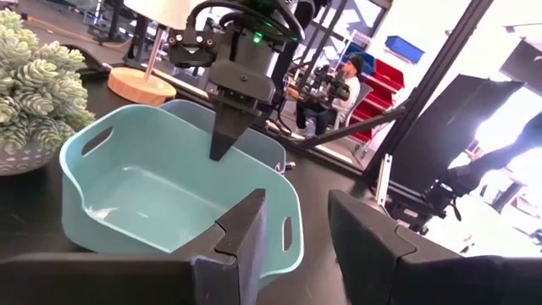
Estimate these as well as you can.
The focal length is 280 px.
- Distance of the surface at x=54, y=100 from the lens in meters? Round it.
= 0.2
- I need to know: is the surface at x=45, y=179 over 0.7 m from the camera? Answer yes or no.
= No.
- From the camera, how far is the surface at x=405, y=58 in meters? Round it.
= 3.1
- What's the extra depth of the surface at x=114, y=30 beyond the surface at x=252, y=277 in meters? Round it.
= 3.3
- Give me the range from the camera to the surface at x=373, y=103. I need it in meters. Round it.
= 3.1
